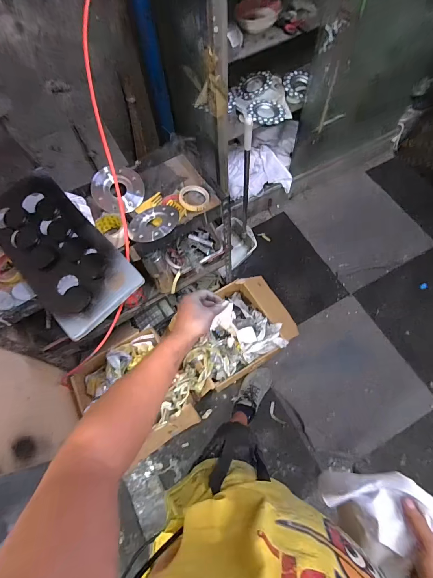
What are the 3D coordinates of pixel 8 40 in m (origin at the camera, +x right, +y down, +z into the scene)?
(-0.707, -0.845, 0.977)

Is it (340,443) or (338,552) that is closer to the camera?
(338,552)

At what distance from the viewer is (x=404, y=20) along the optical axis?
1.06 meters

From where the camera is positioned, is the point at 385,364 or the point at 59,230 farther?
the point at 385,364

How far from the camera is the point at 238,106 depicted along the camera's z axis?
1249 millimetres

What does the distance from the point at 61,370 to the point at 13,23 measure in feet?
3.93

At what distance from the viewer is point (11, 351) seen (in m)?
0.90

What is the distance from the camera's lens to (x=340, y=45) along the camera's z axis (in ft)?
3.41

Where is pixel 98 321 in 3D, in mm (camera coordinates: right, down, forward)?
(-294, 81, 712)

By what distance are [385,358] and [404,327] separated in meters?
0.20

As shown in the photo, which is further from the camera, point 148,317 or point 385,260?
point 385,260

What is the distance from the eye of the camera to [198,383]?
113.8 centimetres

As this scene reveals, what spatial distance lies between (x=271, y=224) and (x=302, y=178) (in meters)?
0.33

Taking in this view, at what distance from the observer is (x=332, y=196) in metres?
1.63

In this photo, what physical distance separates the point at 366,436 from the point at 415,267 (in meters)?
0.86

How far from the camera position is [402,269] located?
4.869 ft

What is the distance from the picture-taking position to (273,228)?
159.1 centimetres

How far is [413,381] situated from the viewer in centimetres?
130.1

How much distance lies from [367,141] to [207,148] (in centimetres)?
88.4

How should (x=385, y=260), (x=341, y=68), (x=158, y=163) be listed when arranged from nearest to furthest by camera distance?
(x=158, y=163), (x=341, y=68), (x=385, y=260)

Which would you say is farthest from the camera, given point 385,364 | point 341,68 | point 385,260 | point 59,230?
point 385,260

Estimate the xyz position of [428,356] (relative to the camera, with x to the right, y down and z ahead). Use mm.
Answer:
(1028, 328, 1394)

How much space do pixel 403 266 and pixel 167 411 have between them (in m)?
1.35
